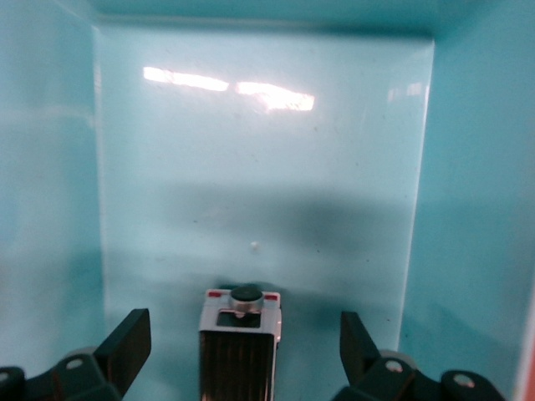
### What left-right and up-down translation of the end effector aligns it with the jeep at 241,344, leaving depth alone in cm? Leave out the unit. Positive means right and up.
(-0.5, -2.4)

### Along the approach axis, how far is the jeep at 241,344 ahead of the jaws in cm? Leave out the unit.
1.7

